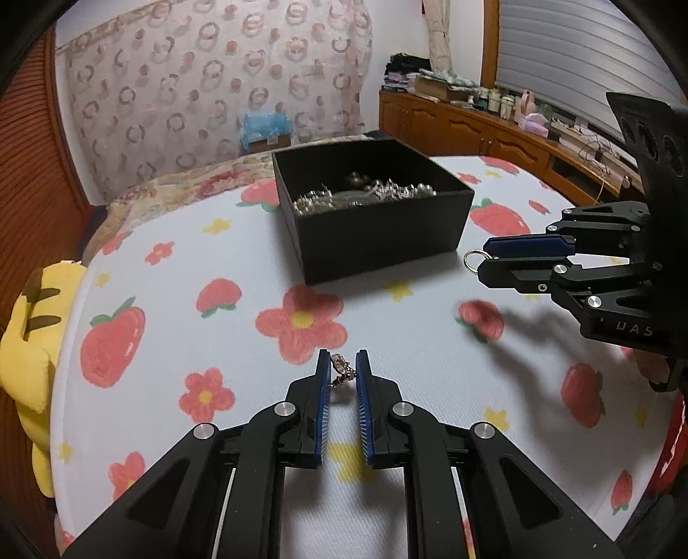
Prompt: I want to know how far point column 286, row 228 is from the camera. Round it.
Response: roughly 9 inches

Prompt: Distance, point column 234, row 80 to point column 275, row 294? Round it.
Response: roughly 78 inches

Prompt: Tell me the distance between the camera and point column 254, row 260. Round it.
Response: roughly 8 inches

Prompt: What is the distance between point column 483, row 437 and point column 254, row 260, measured point to point? Round it.
Response: roughly 7 inches

Prompt: Which is nearest the camera out of point column 275, row 294 and point column 558, row 195?
Response: point column 275, row 294

